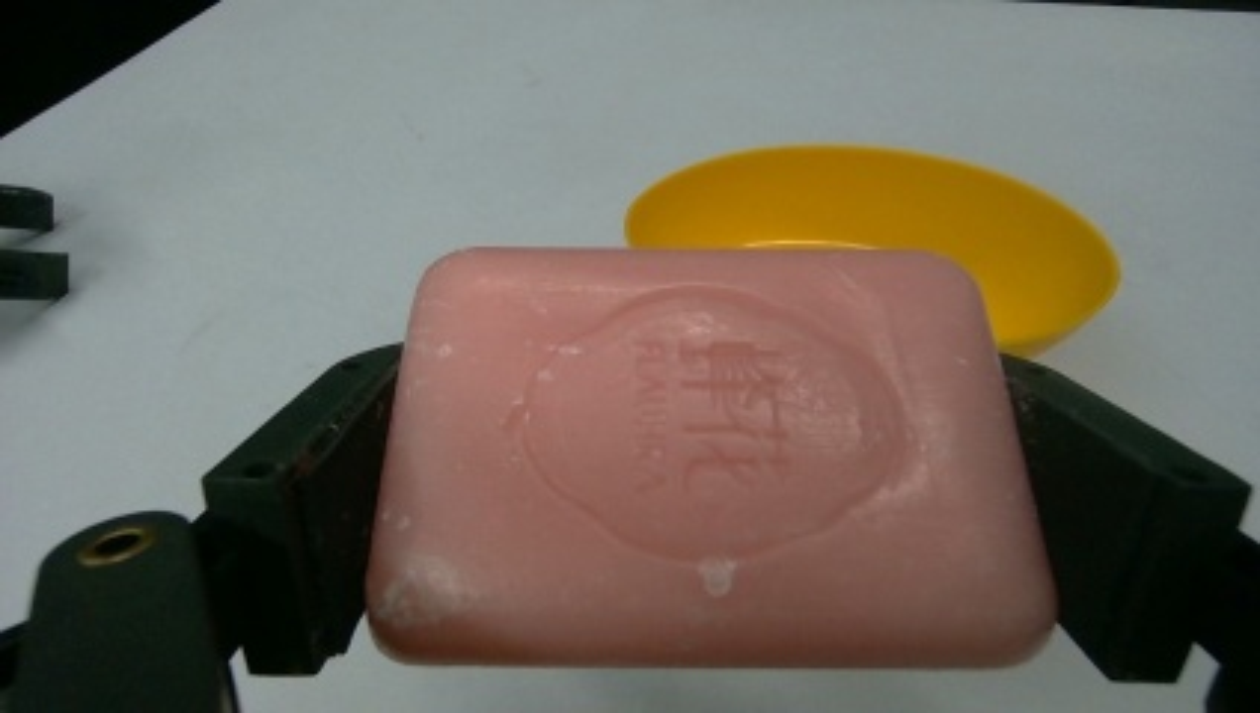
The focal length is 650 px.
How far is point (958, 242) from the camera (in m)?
0.196
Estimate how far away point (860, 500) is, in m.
0.072
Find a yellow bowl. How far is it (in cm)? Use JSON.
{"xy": [788, 197], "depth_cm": 21.2}
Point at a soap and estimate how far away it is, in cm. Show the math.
Location: (705, 479)
Edge pixels: (387, 458), (1020, 458)
Size in pixels = 1020 - 387 = 633 px
Actual size ≈ 7.4 cm
Depth = focal length · actual size / size in pixels = 650 · 7.4 / 633 = 7.6 cm
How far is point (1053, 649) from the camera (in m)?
0.157
